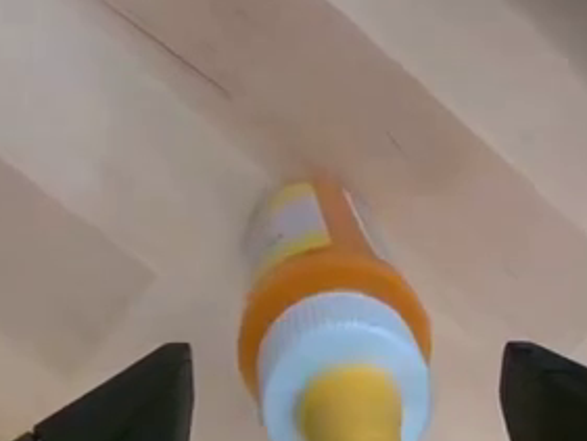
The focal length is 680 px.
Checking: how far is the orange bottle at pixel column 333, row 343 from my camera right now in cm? 9.9 cm
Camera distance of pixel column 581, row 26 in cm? 18.2 cm
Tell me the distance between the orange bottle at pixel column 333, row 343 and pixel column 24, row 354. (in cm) 13.2 cm
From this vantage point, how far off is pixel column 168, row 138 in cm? 18.6 cm
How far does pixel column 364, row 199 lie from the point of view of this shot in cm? 19.1 cm
